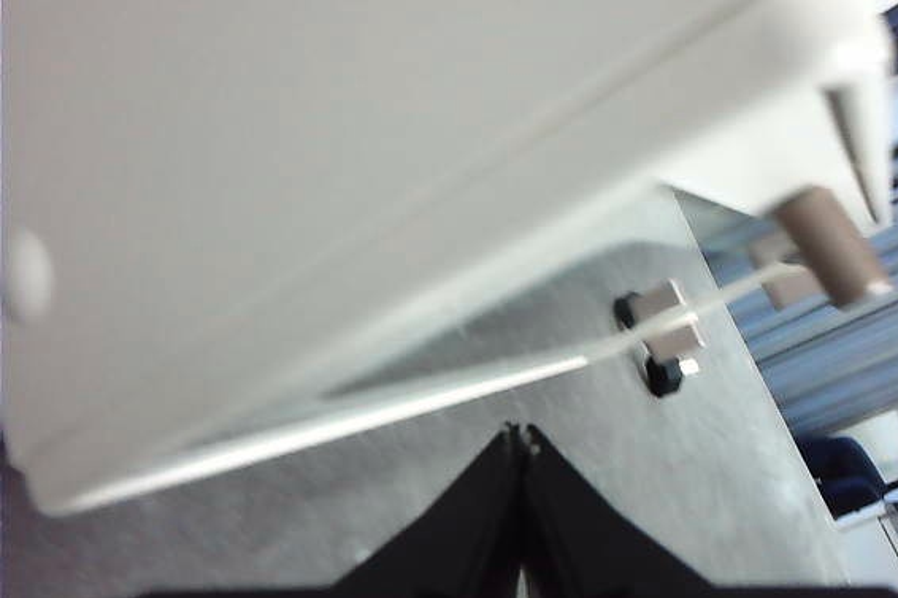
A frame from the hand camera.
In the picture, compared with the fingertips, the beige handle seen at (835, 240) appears higher.
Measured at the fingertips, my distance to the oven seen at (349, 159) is 60 millimetres.
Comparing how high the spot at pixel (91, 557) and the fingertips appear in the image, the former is lower.
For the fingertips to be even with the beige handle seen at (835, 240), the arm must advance 56 millimetres.
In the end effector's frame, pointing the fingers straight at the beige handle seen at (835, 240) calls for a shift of 72 millimetres right and 26 millimetres up.
